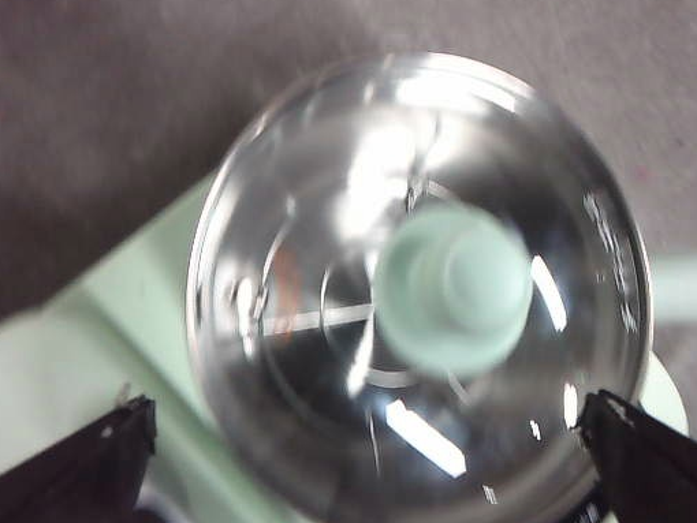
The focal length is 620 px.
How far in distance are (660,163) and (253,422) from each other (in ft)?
1.06

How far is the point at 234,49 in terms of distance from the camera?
13.80 inches

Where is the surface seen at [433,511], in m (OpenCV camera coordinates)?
(0.028, 0.081, 0.199)

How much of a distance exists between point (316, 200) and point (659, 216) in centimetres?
26.8

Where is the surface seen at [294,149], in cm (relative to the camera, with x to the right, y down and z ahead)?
(-1.8, -3.7, 20.3)

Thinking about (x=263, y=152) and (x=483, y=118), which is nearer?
(x=263, y=152)

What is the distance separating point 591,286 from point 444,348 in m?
0.08

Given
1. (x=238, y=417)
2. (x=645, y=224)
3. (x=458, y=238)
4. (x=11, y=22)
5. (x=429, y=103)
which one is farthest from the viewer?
(x=645, y=224)

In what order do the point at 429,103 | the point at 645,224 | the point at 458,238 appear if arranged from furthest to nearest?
1. the point at 645,224
2. the point at 429,103
3. the point at 458,238

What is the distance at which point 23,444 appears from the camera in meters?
0.23

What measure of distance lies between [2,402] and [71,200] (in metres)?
0.13

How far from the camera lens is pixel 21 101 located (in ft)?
1.07

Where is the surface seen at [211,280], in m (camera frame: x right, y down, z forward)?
(-0.043, 0.006, 0.197)

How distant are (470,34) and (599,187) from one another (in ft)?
0.64

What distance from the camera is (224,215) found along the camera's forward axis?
199 mm

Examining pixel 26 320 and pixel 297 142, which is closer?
pixel 297 142

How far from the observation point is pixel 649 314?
8.28 inches

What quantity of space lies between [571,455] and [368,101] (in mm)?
138

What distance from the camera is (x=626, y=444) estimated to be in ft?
0.33

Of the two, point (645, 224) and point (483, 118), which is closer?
point (483, 118)

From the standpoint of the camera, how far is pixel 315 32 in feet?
1.18

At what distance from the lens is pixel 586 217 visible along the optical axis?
0.22 metres

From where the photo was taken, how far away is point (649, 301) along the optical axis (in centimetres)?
21.2
